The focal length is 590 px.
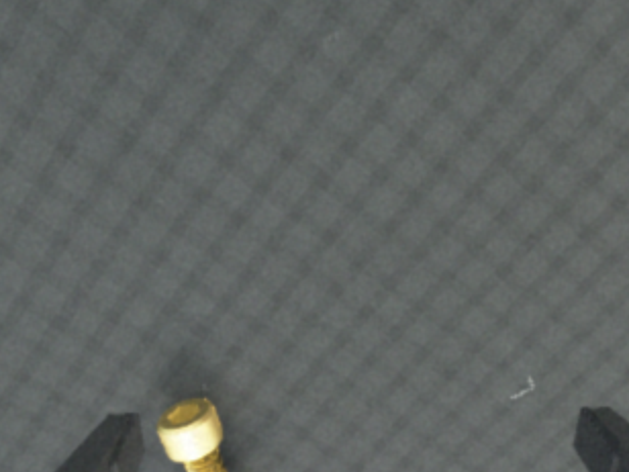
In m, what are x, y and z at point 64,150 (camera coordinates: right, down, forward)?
(-0.069, -0.023, 0.169)

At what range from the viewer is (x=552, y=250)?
179mm

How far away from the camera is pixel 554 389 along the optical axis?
7.66 inches

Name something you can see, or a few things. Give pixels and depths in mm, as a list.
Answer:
- bolt [205,468]: 186 mm

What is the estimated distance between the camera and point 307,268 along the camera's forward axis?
18.0 cm

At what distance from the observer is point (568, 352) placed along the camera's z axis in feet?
0.624

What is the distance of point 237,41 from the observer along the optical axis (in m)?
0.161

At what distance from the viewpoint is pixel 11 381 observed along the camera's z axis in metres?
0.191

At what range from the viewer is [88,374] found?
0.625 ft

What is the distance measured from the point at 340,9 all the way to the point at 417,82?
0.091 feet

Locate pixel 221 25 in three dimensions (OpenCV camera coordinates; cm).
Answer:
(-2.4, -5.4, 15.9)

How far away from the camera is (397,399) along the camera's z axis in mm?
195
